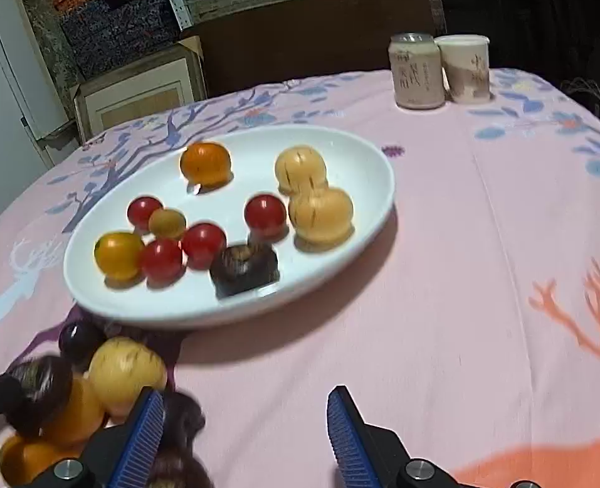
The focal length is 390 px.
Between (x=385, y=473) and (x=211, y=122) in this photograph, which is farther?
(x=211, y=122)

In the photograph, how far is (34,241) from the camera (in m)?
0.382

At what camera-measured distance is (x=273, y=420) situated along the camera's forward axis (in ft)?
0.548

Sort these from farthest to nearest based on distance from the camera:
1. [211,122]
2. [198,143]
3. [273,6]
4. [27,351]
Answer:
1. [273,6]
2. [211,122]
3. [198,143]
4. [27,351]

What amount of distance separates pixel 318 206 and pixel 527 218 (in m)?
0.153

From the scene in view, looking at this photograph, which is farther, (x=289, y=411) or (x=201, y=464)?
(x=289, y=411)

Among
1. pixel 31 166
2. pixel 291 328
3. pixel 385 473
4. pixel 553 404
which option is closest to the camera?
pixel 385 473

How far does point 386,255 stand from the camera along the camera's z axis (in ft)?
0.803

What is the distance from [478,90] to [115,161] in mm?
519

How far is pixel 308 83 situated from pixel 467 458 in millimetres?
600

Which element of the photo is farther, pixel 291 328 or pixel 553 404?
pixel 291 328

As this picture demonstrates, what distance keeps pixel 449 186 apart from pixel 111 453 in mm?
297

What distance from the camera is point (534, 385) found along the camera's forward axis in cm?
14.8

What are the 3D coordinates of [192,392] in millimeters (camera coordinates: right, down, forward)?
(-56, 78, 188)

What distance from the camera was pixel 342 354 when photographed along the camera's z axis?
0.191 meters

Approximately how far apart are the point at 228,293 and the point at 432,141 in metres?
0.272

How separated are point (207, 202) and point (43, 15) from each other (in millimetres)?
1735

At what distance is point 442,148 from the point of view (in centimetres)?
35.5

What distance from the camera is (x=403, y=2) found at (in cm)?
107.9

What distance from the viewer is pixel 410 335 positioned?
19.1cm

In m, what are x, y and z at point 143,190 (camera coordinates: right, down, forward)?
(-0.151, -0.055, 0.356)

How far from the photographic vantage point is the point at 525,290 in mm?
195

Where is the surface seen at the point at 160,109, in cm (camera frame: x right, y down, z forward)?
(-52.4, -54.3, 138.4)
